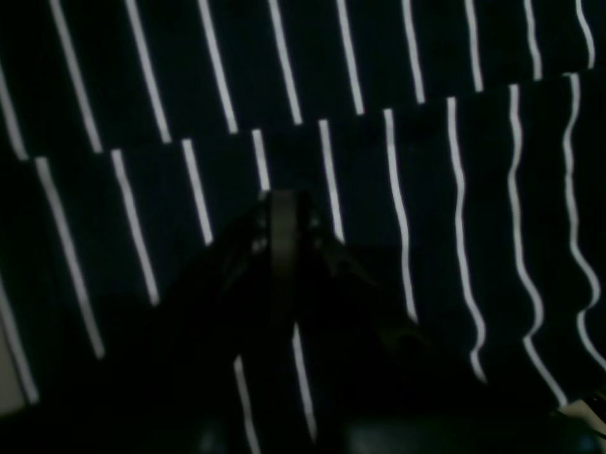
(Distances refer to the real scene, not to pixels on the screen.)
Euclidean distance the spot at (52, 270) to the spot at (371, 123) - 14.8 cm.
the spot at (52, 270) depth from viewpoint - 13.2 cm.
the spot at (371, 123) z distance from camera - 15.5 cm.
